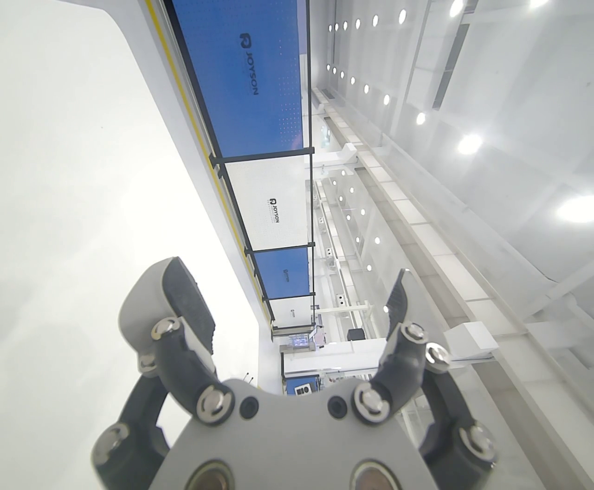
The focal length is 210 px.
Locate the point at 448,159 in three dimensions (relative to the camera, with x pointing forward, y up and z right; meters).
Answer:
(3.255, 1.366, 2.520)

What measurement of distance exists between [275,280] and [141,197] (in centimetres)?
237.3

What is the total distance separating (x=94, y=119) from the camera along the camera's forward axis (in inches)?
8.78

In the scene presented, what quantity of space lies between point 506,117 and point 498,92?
1.088 ft

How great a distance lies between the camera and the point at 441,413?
68 millimetres

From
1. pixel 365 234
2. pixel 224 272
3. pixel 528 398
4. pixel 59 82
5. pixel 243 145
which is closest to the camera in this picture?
pixel 59 82

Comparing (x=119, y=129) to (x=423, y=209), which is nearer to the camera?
(x=119, y=129)

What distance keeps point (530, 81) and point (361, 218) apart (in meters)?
3.40

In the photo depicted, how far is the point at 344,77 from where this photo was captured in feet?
19.74

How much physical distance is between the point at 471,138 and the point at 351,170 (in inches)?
106.13

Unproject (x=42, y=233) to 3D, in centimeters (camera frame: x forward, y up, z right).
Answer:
(16.9, 1.0, -20.1)

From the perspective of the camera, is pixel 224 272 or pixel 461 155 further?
pixel 461 155

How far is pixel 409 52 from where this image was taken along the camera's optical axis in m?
3.63

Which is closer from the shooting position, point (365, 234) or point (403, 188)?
point (403, 188)

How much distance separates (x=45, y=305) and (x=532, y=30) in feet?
13.15

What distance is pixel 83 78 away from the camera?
0.698 feet

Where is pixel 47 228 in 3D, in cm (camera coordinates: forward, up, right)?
(17.3, 1.5, -20.1)

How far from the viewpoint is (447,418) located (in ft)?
0.21

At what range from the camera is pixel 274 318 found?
3248 millimetres

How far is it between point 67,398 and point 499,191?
3.85 meters

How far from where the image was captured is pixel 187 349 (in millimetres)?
72

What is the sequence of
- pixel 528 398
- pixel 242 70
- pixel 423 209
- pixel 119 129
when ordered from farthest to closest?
pixel 423 209
pixel 528 398
pixel 242 70
pixel 119 129

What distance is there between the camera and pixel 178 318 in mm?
79
